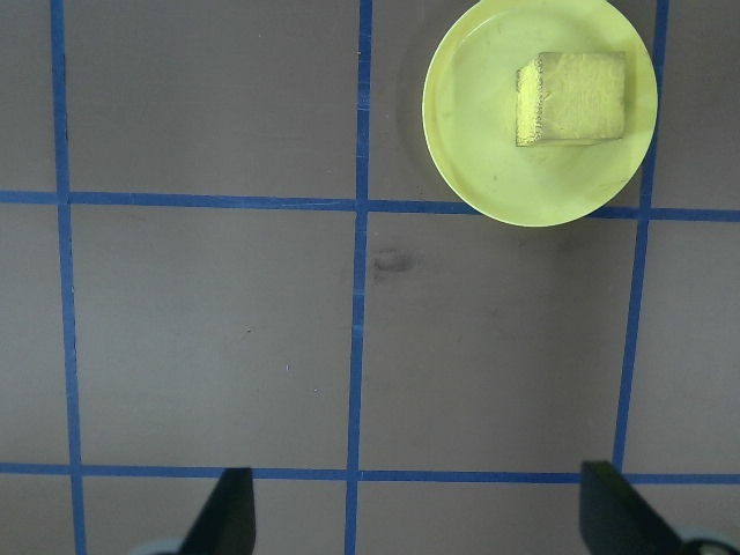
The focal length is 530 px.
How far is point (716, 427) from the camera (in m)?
0.482
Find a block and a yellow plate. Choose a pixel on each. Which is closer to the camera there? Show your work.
Block: at (569, 93), depth ≈ 38.0 cm
Yellow plate: at (523, 185), depth ≈ 44.1 cm
Compare the depths: 38.0 < 44.1
Answer: block
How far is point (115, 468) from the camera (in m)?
0.472
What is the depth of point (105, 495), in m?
0.476
